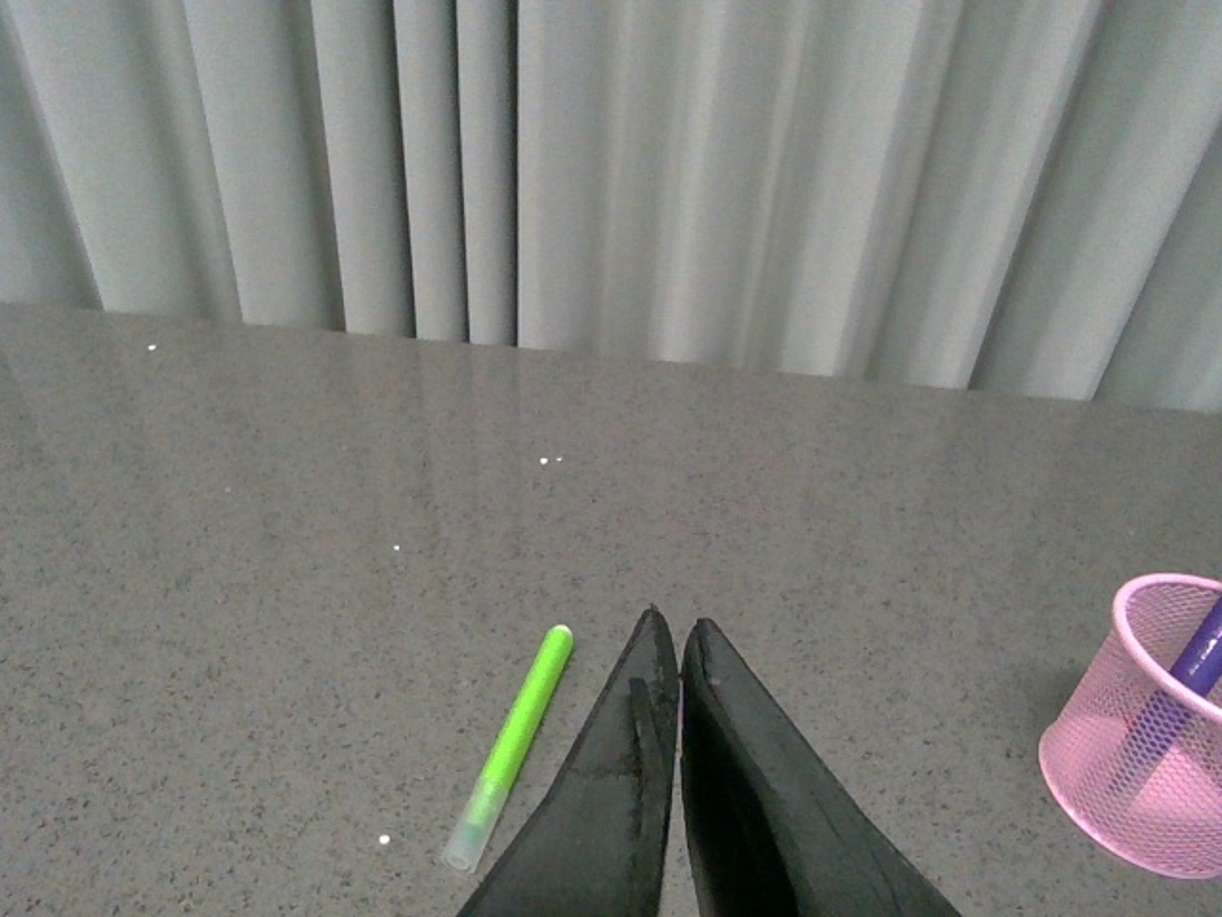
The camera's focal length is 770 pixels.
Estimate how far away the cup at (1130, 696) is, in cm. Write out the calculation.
True size ≈ 12.0 cm
Endpoints: (1130, 581), (1130, 862)
Size in pixels = 862 - 581 = 281 px
Distance from the camera = focal length × true size / size in pixels = 770 × 12.0 / 281 = 32.9 cm
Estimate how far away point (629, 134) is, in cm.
62.6
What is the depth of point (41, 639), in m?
0.40
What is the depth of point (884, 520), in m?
0.52
